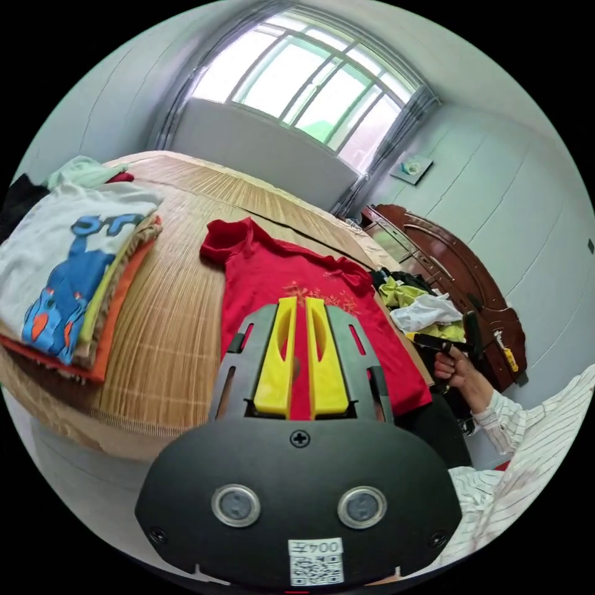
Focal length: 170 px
How far is the point at (220, 247) from where the picture was taken? 0.43 meters
What distance separates the point at (258, 214) from the camera? 0.77 meters
camera to the point at (305, 186) longer than camera to the point at (388, 266)? Yes or no? Yes
